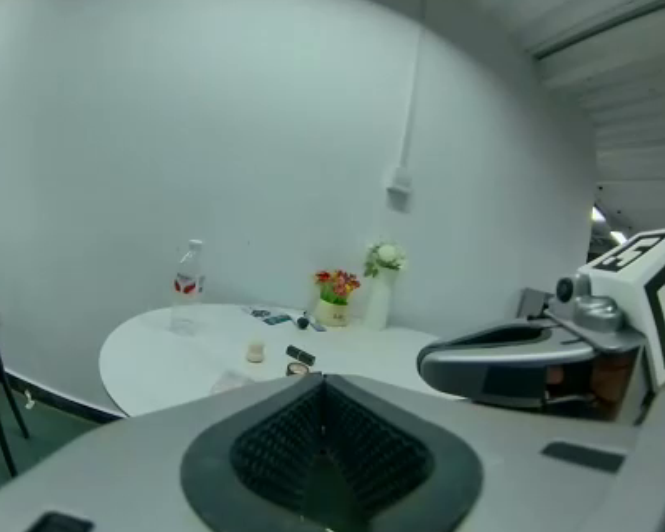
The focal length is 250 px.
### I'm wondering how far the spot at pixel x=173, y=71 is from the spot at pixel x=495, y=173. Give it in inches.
60.4 inches

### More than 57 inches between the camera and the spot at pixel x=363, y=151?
no

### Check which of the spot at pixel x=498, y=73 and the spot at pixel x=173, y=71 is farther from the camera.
the spot at pixel x=498, y=73

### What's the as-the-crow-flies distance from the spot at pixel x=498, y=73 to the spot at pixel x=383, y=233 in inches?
48.7 inches

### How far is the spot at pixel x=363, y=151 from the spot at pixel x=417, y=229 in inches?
15.7 inches

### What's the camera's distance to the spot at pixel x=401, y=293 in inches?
41.6 inches

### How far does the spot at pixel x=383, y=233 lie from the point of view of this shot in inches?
39.1 inches

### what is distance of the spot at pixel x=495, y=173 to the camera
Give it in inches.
44.1 inches

